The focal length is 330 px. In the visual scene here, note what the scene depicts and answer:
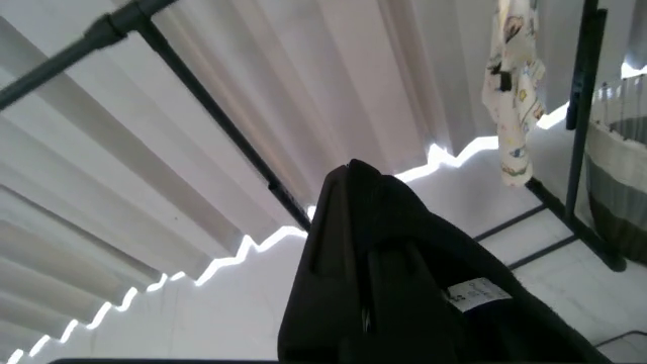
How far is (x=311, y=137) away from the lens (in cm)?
115.7

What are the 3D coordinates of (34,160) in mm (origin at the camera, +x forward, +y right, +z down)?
(956, -831, -70)

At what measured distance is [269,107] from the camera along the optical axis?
40.75 inches

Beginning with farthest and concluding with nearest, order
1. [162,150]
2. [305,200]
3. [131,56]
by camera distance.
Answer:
[305,200] > [162,150] > [131,56]

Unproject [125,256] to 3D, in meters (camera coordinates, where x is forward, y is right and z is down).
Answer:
(1.350, -0.796, 0.298)

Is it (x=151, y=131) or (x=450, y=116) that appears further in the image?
(x=450, y=116)

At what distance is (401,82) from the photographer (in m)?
1.08

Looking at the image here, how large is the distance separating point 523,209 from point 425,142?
0.43m

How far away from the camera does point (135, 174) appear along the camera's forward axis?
1072 millimetres

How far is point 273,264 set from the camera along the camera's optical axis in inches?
56.72

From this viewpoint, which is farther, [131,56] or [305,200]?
[305,200]

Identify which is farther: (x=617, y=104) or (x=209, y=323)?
(x=209, y=323)

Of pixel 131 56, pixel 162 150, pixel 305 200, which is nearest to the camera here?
pixel 131 56

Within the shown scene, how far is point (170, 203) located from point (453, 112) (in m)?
1.10

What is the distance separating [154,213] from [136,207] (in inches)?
2.49

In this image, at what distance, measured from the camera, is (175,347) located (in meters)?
1.41

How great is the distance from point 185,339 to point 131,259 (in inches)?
16.23

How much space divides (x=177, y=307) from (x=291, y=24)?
132.3 centimetres

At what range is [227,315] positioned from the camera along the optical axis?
139.1 centimetres

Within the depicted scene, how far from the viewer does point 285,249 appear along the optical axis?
1.46 m

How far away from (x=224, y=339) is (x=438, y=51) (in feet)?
4.38

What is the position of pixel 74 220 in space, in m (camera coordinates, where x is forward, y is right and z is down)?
(1.146, -0.859, 0.130)

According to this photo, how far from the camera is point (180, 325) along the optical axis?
4.786 feet
